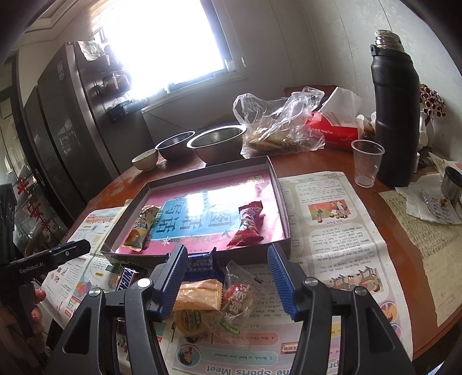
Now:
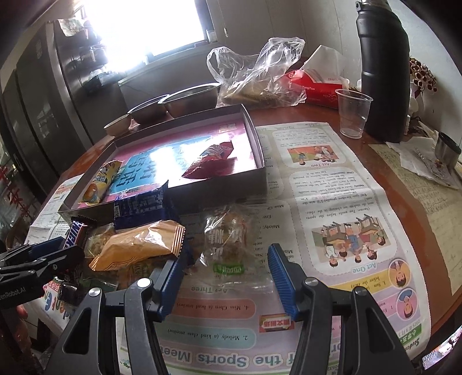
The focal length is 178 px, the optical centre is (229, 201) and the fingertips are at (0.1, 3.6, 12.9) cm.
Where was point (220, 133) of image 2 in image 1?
[249, 187]
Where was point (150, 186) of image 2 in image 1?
[191, 238]
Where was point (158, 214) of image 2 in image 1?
[209, 274]
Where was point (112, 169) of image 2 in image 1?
[151, 214]
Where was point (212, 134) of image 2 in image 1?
[242, 186]
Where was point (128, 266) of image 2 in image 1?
[181, 311]
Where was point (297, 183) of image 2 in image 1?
[315, 241]
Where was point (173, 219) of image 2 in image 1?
[217, 278]
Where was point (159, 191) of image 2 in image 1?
[209, 256]
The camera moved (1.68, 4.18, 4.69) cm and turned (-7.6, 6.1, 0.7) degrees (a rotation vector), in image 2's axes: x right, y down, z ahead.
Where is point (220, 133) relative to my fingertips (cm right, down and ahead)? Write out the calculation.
Same point in image 1: (249, 187)
Lens distortion: too large to triangulate
Depth ≈ 28.1 cm
Right of the camera ≈ -1.4 cm
Down from the camera ≈ -11.3 cm
Offset = (right, down, depth) - fingertips = (-1.4, -11.3, 28.1) - (0.1, 3.6, 12.9) = (-1.5, -14.9, 15.2) cm
Is that point where the fingertips would close? no
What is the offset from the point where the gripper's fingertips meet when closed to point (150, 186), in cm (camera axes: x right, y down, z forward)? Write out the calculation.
Same point in image 1: (191, 238)
Lens distortion: too large to triangulate
Depth ≈ 21.1 cm
Right of the camera ≈ -10.1 cm
Down from the camera ≈ -2.0 cm
Offset = (right, down, depth) - fingertips = (-10.1, -2.0, 21.1) - (0.1, 3.6, 12.9) = (-10.2, -5.6, 8.2) cm
Is that point where the fingertips would close? no
